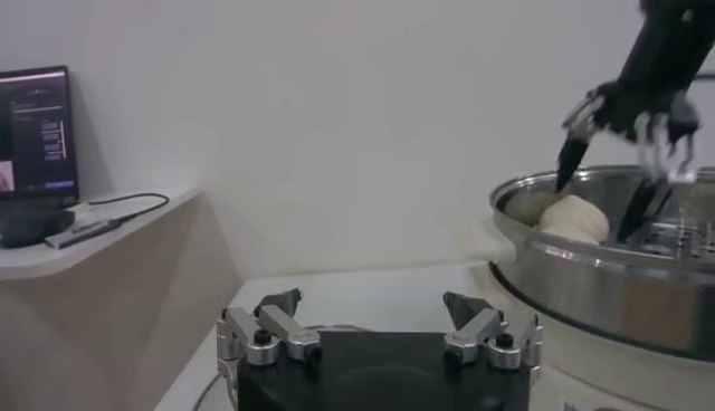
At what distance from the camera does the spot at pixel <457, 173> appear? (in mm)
About 706 mm.

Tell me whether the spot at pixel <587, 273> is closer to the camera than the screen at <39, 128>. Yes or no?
Yes.

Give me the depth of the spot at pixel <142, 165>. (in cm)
About 75.0 cm.

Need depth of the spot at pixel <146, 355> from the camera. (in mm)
About 857 mm.

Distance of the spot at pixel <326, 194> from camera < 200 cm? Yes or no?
Yes.

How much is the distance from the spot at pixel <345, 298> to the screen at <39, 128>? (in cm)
About 68.1 cm.

